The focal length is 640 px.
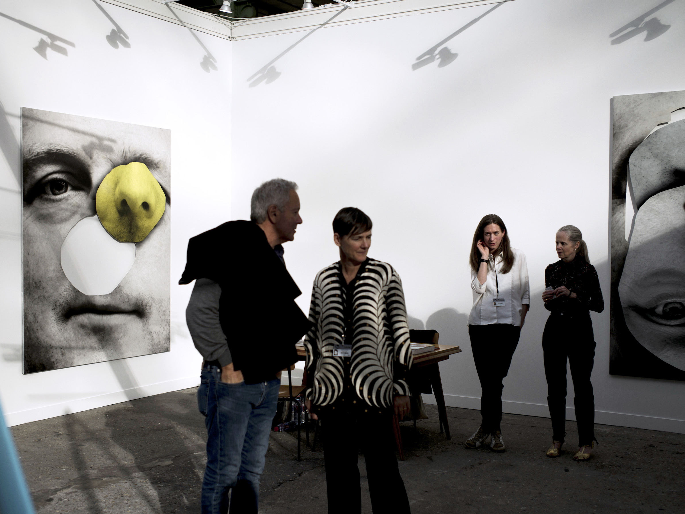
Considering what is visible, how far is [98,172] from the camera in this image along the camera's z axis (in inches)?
247

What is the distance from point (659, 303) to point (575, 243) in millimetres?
1454

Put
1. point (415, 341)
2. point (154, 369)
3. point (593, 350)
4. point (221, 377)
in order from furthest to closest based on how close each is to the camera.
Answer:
point (154, 369), point (415, 341), point (593, 350), point (221, 377)

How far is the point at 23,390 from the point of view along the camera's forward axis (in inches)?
221

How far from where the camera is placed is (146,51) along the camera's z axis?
271 inches

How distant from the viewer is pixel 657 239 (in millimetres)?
5696

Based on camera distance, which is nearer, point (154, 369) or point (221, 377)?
point (221, 377)

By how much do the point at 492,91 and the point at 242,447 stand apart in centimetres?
491

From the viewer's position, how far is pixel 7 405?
550cm

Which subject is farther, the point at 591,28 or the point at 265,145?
the point at 265,145

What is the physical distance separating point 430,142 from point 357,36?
1562 mm

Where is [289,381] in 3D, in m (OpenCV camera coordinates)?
(-0.42, 0.98, 4.98)

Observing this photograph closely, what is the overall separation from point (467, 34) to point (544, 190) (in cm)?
181

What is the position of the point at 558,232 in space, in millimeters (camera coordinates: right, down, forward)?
(1600, -183, 4793)

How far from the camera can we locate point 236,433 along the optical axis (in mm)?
2623

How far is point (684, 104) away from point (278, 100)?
14.1 feet

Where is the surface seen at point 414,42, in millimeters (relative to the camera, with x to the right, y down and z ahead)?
(773, -2303, 6878)

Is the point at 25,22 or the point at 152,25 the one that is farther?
the point at 152,25

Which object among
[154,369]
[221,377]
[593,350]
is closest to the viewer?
[221,377]

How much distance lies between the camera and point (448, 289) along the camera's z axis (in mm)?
6666

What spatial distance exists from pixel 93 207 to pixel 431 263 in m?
3.50

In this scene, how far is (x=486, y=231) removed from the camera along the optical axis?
4.99 metres

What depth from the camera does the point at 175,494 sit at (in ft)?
13.0
